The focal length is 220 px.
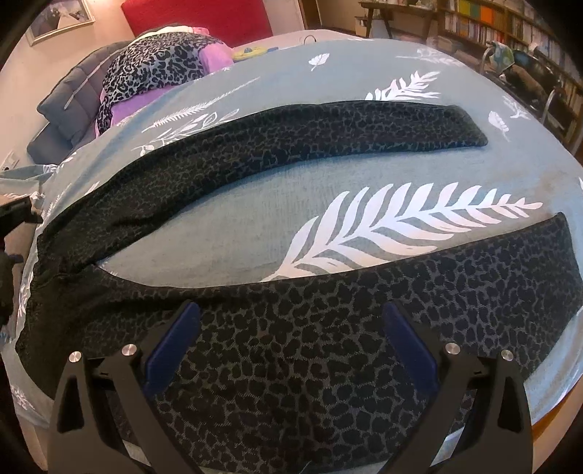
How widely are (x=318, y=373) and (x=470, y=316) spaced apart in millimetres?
110

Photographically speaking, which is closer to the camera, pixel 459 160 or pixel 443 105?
pixel 459 160

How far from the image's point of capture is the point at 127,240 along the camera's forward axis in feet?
0.768

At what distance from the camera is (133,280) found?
204 mm

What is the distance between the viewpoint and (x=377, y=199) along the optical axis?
195 mm

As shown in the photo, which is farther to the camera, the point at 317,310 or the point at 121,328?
the point at 121,328

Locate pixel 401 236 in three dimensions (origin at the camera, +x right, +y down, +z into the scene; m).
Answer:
(0.094, -0.002, 0.170)

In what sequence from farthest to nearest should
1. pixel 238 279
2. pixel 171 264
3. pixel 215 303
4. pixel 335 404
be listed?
pixel 171 264
pixel 238 279
pixel 215 303
pixel 335 404

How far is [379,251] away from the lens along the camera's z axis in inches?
6.65

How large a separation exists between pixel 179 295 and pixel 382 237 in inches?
6.88

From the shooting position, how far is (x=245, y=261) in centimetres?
19.0

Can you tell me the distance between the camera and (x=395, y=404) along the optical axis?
0.096m

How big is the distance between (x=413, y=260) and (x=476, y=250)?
0.058 metres

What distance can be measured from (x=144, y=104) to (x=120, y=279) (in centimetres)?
88.9

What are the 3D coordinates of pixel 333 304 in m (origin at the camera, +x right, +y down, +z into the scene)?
(0.029, 0.043, 0.141)

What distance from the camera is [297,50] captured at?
0.434 m

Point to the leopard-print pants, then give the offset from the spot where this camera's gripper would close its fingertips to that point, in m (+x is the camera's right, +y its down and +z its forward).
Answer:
[298,368], offset (0.005, 0.044, -0.007)

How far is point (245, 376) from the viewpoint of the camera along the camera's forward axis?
12.4 cm
